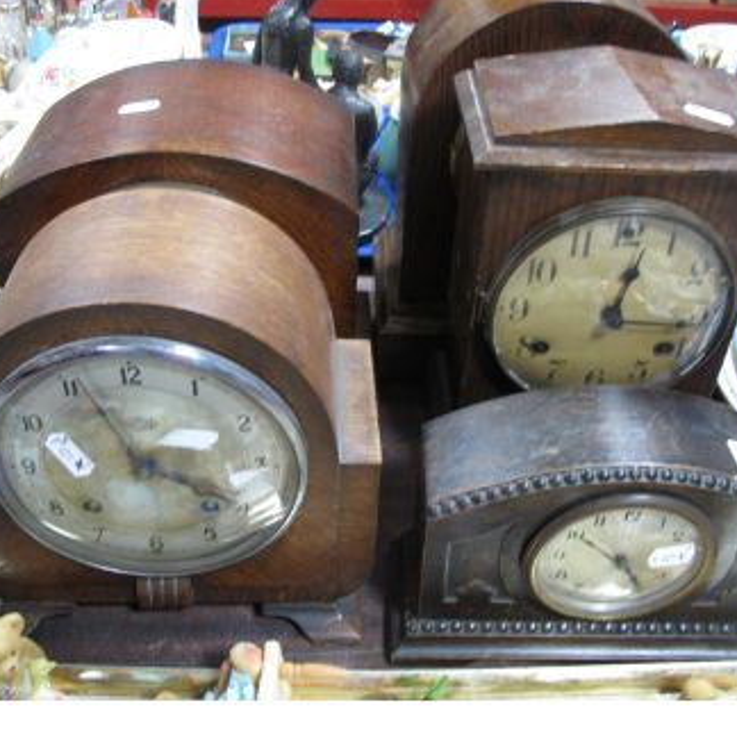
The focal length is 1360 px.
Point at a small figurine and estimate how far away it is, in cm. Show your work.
Location: (355, 105)
Edges: (342, 44), (362, 199)
Apparent size = sqrt((362 - 342)^2 + (199 - 44)^2) = 156 px
True size ≈ 12.6 cm
Depth = focal length * true size / apparent size = 1360 * 12.6 / 156 = 109.8 cm
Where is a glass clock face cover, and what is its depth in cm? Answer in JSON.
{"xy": [144, 456], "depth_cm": 79.2}
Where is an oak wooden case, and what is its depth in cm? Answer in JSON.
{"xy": [205, 308], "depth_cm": 74.8}
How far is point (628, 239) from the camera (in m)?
0.87
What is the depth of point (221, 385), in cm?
76.5
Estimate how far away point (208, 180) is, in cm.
83.2
